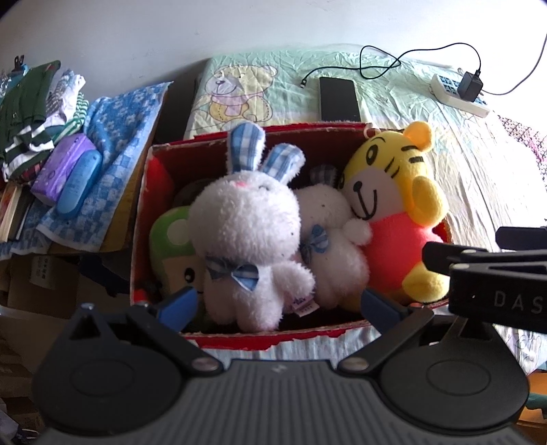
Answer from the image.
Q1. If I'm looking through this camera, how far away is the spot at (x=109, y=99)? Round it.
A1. Approximately 19 inches

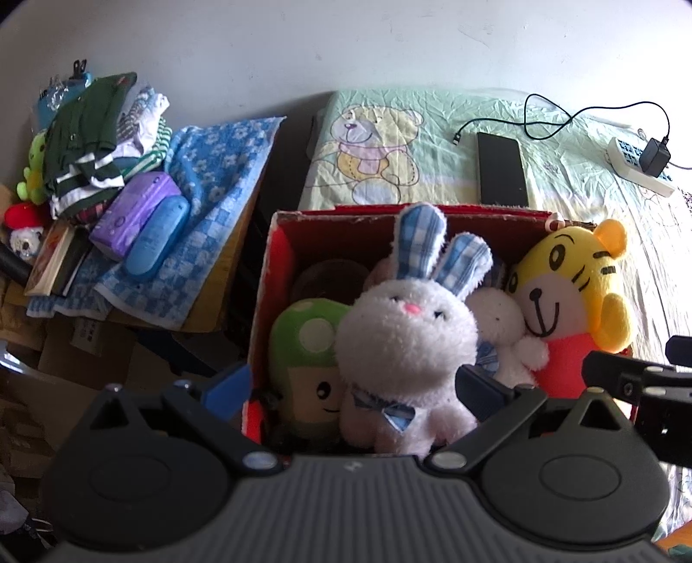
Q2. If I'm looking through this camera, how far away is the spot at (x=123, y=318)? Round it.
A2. Approximately 15 inches

